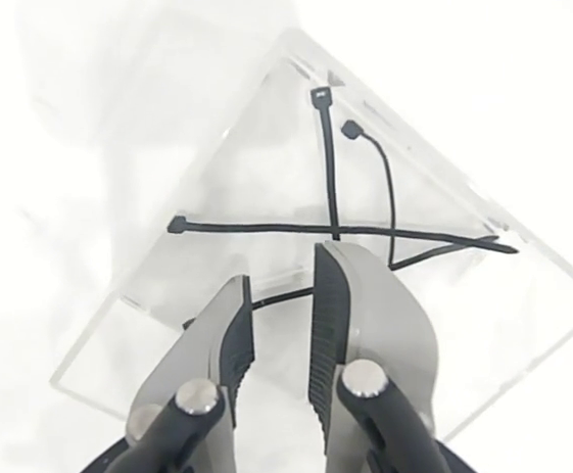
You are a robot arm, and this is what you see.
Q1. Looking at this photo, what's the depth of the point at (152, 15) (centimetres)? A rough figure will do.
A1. 11 centimetres

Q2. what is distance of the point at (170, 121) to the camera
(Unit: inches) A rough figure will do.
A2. 5 inches

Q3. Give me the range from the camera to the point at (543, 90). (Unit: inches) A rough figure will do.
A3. 5 inches

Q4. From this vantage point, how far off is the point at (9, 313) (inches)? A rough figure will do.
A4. 6 inches

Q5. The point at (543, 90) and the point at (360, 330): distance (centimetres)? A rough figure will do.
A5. 9 centimetres

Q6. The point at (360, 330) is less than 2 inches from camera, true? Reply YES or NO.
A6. NO

